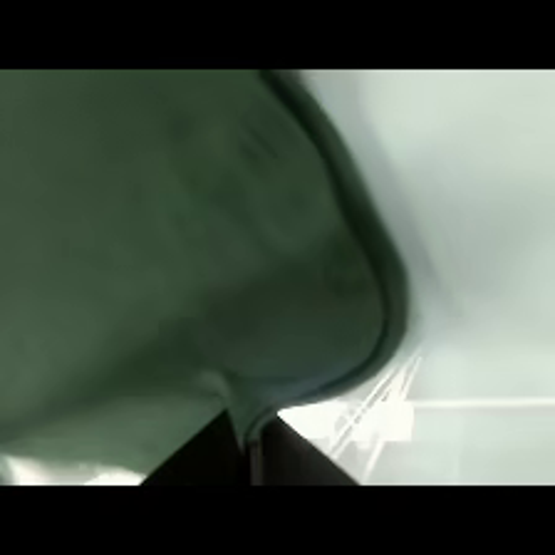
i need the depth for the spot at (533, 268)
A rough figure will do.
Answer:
Somewhere near 148mm.
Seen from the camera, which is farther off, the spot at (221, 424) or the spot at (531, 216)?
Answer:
the spot at (221, 424)
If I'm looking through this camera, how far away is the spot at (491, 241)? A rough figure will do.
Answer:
Somewhere near 150mm.
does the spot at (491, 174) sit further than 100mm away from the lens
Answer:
yes
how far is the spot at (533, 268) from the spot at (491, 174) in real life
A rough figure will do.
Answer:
It's about 27mm.
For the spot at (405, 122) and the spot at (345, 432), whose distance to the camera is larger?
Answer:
the spot at (345, 432)
